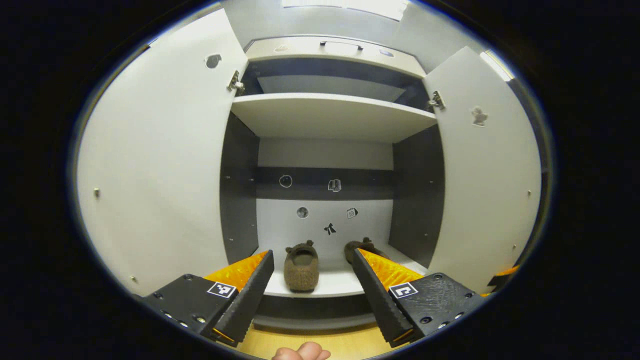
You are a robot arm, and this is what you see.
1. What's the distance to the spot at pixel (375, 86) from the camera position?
Approximately 373 mm.
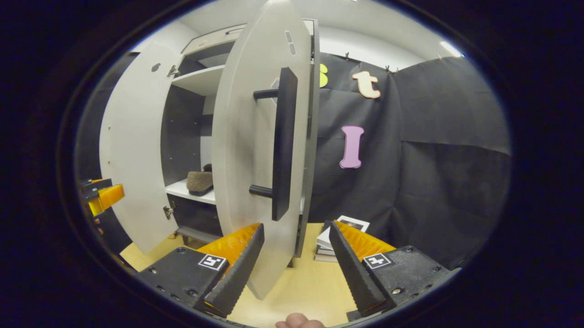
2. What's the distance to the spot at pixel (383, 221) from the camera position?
Approximately 903 mm.
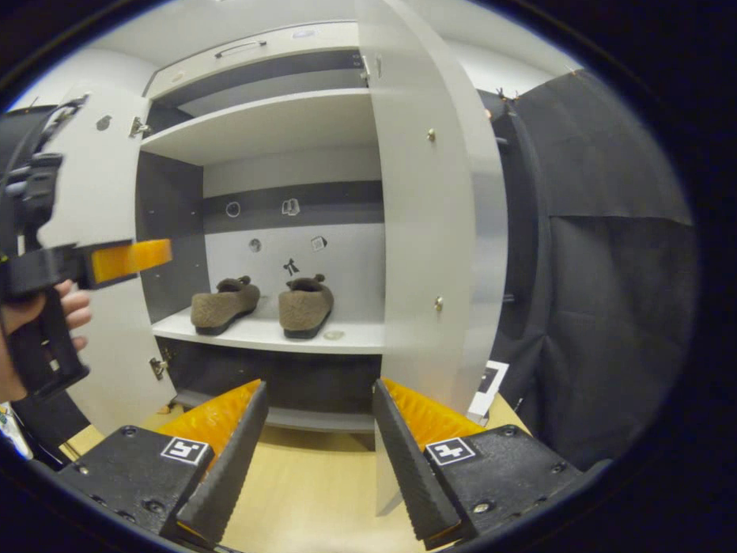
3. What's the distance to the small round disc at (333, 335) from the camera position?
Approximately 404 mm.
